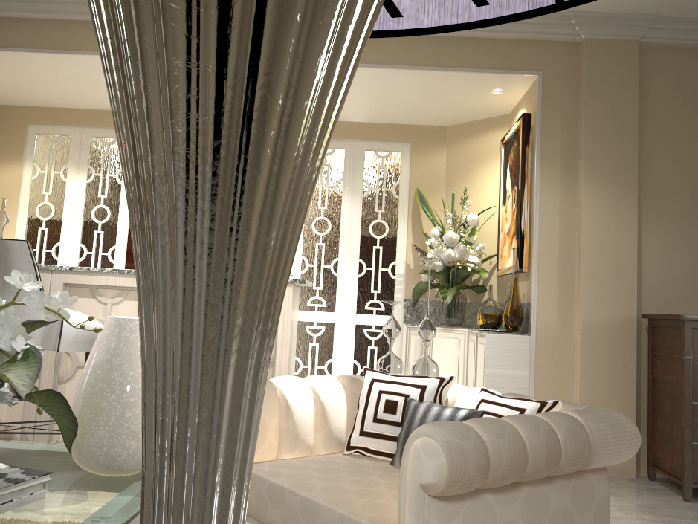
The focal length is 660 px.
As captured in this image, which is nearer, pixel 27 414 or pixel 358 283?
pixel 27 414

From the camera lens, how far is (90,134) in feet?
15.3

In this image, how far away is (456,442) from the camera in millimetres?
1191

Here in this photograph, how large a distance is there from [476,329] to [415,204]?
1144 millimetres

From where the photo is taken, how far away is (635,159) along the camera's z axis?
343 centimetres

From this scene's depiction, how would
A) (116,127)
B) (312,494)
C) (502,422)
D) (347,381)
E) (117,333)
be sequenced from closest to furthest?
(116,127), (502,422), (312,494), (117,333), (347,381)

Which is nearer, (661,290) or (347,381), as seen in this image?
(347,381)

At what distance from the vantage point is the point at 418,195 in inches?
179

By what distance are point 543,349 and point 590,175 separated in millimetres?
941

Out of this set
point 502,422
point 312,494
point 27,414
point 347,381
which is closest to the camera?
point 502,422

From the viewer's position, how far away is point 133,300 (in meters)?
3.07

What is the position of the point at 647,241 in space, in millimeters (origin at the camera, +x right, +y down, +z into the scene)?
(1559, -106, 3454)

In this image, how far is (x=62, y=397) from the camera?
148cm

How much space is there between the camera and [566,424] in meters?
1.41

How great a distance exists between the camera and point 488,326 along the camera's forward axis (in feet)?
11.7

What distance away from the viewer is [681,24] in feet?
11.4

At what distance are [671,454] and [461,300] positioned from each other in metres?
1.46

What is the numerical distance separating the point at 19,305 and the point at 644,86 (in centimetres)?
321

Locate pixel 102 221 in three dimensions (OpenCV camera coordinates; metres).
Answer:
(-1.74, -0.28, 4.63)

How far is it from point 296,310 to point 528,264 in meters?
1.29

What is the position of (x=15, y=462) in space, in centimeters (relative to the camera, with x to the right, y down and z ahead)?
(-331, 199, 661)

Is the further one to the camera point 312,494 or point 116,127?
point 312,494

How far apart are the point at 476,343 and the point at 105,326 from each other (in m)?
2.49
